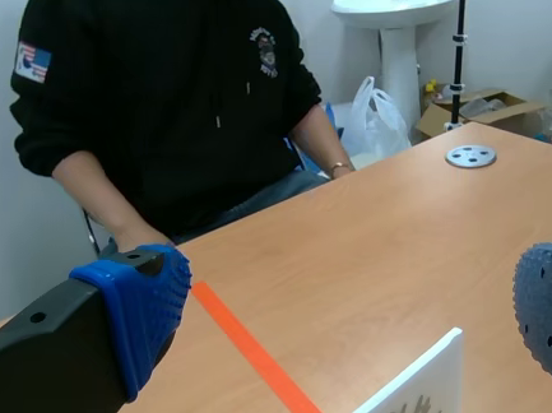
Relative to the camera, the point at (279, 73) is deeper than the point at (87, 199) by fourteen centimetres.
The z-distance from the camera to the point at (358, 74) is two hundred fifty-eight centimetres.
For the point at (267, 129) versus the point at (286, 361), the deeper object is the point at (267, 129).
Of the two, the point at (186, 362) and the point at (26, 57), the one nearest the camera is the point at (186, 362).
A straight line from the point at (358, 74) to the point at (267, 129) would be one hundred seventy-three centimetres long.
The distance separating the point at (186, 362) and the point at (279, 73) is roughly sixty-five centimetres.
